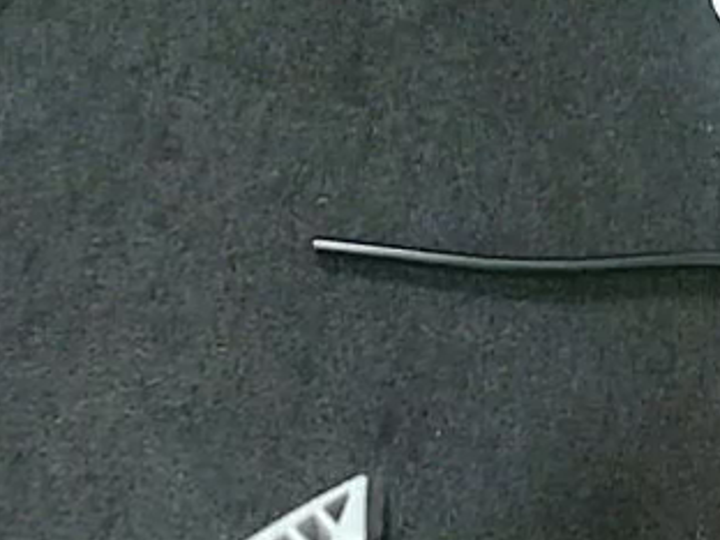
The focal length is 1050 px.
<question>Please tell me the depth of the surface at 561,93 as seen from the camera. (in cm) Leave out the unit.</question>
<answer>19.7</answer>
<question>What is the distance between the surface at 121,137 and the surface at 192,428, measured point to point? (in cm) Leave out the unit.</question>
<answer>5.7</answer>
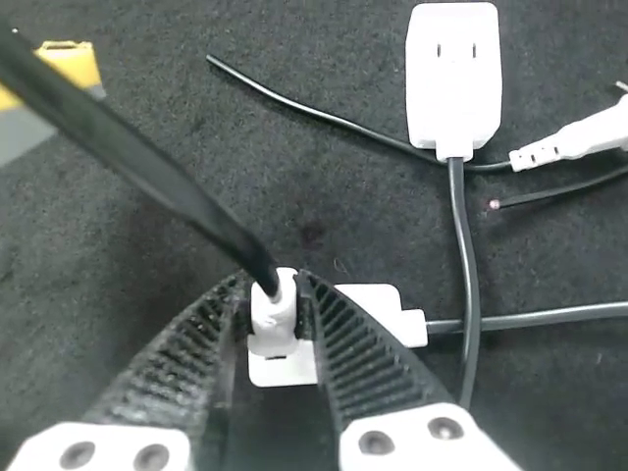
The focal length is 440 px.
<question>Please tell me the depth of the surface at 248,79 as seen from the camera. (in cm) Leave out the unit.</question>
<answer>17.9</answer>
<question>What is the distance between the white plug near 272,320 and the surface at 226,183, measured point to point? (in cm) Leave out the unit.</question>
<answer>7.2</answer>
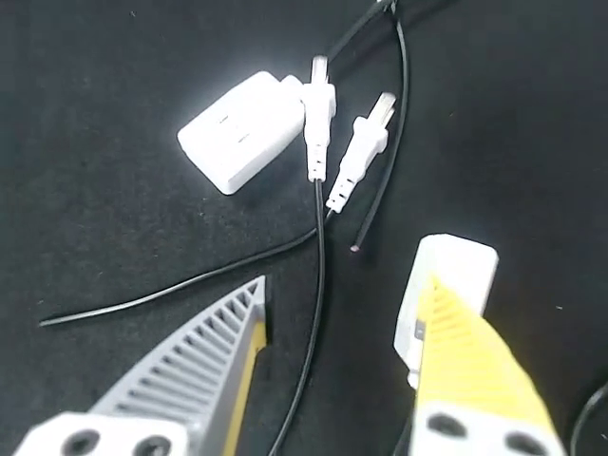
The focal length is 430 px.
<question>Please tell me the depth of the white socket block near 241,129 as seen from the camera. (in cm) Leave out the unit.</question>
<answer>17.7</answer>
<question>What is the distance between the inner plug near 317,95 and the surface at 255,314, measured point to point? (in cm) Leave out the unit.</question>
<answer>10.6</answer>
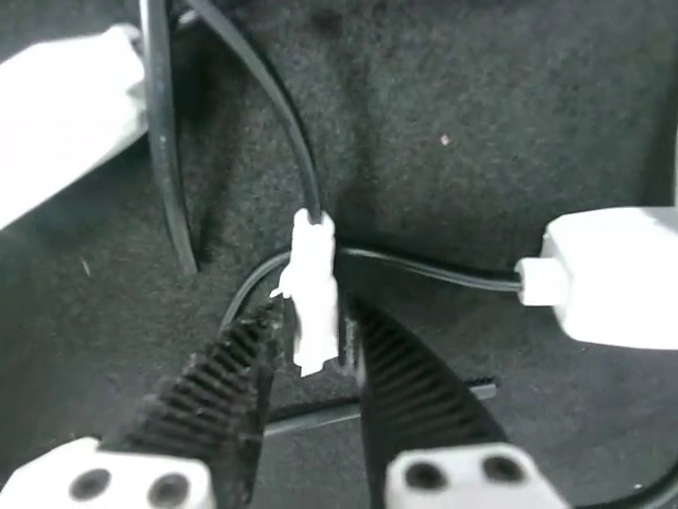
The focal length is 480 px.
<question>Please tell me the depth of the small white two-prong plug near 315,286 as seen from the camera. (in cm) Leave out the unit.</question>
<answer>11.5</answer>
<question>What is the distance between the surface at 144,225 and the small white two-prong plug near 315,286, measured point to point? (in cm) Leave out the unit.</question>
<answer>4.8</answer>
